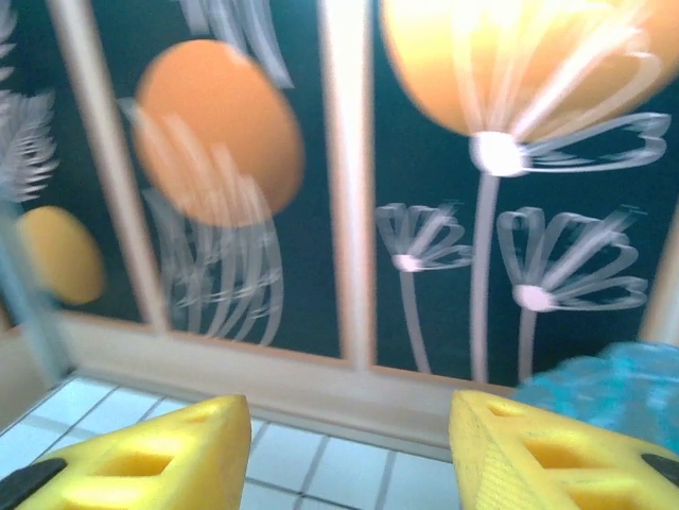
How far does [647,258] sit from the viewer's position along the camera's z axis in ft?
1.38

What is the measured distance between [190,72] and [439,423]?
0.57m

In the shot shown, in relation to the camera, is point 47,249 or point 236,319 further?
point 47,249

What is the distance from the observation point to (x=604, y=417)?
0.997 ft

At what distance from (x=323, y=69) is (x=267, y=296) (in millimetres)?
311

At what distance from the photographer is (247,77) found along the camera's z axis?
47.2 cm

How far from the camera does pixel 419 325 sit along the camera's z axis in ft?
1.77

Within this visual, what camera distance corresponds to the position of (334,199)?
503 mm

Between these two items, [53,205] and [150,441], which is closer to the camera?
[150,441]

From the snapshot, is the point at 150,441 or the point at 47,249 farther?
the point at 47,249

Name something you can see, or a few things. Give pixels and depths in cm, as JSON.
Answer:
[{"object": "blue bag liner", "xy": [610, 388], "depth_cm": 30.2}, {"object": "patterned back wall", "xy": [425, 213], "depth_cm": 47.5}]

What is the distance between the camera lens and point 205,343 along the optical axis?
2.240ft

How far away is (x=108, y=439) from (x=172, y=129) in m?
0.53

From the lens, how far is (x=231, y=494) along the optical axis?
81 millimetres

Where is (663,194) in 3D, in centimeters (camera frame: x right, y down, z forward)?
(30.8, -6.1, 39.4)

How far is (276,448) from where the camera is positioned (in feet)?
1.99

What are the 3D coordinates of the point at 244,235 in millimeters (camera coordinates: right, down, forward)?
(-128, -33, 567)

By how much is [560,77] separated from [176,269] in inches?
21.55
